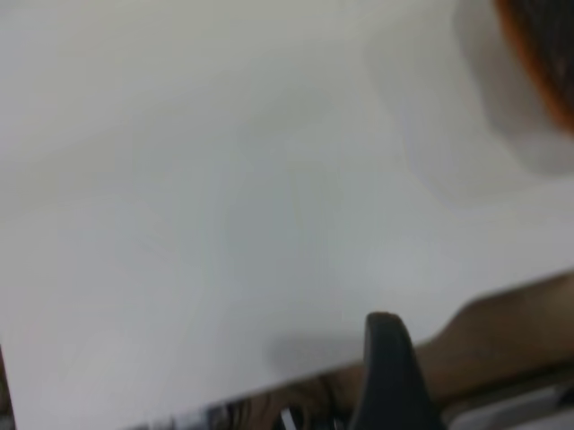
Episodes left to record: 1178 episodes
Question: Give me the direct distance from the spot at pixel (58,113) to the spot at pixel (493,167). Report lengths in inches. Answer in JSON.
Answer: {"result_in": 17.2}

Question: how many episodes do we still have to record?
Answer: There are 1178 episodes left to record.

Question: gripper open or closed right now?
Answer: Can't tell from this view, since not enough of the gripper is visible.

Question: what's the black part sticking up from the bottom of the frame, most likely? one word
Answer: Finger

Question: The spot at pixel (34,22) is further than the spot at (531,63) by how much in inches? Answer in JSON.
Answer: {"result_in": 4.2}

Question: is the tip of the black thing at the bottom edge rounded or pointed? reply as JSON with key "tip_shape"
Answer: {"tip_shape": "rounded"}

